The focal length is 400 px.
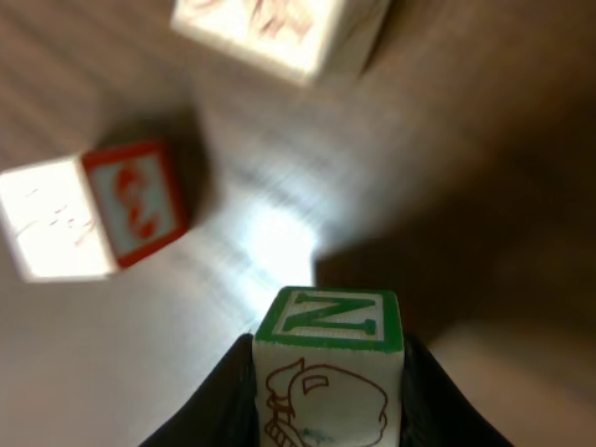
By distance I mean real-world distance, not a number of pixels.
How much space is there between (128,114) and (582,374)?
13.5 centimetres

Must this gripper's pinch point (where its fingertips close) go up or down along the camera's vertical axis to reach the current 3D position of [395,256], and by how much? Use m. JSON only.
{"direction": "up", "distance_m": 0.026}

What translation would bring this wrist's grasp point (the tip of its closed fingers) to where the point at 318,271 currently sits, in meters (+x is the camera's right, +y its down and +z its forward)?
(0.000, -0.022, 0.014)

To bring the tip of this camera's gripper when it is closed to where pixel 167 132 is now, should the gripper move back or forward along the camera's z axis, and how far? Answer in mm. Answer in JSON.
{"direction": "forward", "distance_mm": 18}

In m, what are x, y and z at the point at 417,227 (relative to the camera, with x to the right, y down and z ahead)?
(0.029, 0.001, 0.094)

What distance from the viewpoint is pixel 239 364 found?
3.15 inches

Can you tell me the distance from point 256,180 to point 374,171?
0.104 ft

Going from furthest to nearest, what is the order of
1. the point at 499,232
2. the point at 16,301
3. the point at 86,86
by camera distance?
the point at 16,301 → the point at 86,86 → the point at 499,232

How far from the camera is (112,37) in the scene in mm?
111

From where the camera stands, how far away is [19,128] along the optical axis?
0.444 feet

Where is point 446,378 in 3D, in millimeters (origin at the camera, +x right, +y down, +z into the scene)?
(27, 28, 70)

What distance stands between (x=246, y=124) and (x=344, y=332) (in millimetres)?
56

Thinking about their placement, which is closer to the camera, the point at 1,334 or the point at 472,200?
the point at 472,200

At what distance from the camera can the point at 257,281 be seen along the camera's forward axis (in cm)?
11.8

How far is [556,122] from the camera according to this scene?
7.6 cm

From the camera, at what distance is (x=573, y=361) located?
0.089 metres

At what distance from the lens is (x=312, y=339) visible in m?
0.079

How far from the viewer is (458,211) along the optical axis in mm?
89

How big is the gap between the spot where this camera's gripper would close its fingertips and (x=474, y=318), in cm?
3.9

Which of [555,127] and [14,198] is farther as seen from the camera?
[14,198]

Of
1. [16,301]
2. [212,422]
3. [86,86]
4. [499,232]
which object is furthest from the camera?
[16,301]

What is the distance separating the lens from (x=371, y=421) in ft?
0.258

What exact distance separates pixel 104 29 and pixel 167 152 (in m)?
0.036

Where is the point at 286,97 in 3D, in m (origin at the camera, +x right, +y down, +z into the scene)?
(-0.003, -0.030, 0.097)

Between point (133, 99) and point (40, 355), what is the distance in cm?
12.4

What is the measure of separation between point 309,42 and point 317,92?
3.2 centimetres
